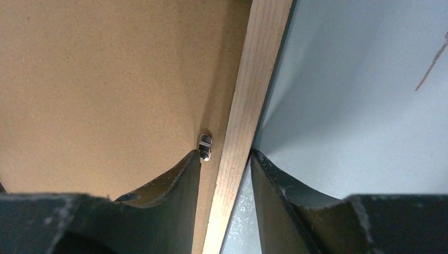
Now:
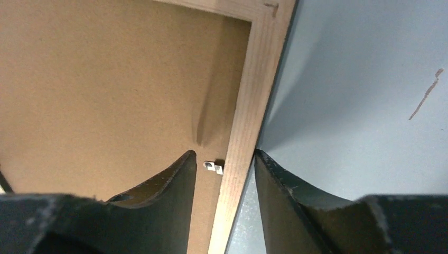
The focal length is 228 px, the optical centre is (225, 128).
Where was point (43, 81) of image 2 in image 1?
[29, 64]
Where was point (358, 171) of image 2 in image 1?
[365, 153]
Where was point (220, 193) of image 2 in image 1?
[216, 186]
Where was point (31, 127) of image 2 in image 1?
[18, 117]
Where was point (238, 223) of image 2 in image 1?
[234, 216]
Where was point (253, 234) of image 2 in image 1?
[252, 228]
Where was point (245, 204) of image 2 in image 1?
[243, 195]
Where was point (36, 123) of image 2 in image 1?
[23, 111]
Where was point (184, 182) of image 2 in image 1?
on the gripper
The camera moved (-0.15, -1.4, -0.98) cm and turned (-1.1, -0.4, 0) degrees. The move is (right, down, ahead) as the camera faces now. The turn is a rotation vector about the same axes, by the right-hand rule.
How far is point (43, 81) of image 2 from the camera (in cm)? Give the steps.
Match in image 1: (29, 64)
Lens distortion: small
Corrected for the turn = (29, 64) rotated by (1.1, 0.4, 0) degrees = (31, 60)
Disparity in y = 60 − 81 = -21 px
Pixels from centre = 60 − 128 = -68 px
Depth = (focal length × move down − pixels from centre × move ahead) ÷ disparity = (228 × (-1.4) − (-68) × (-0.98)) ÷ (-21) = (-319.2 − 66.64) ÷ (-21) = -385.84 ÷ (-21) = 18.4 cm
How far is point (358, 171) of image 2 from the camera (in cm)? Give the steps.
Match in image 1: (365, 153)
Lens distortion: small
Corrected for the turn = (365, 153) rotated by (1.1, 0.4, 0) degrees = (367, 149)
Disparity in y = 149 − 171 = -22 px
Pixels from centre = 149 − 128 = 21 px
Depth = (focal length × move down − pixels from centre × move ahead) ÷ disparity = (228 × (-1.4) − 21 × (-0.98)) ÷ (-22) = (-319.2 − (-20.58)) ÷ (-22) = -298.62 ÷ (-22) = 13.6 cm
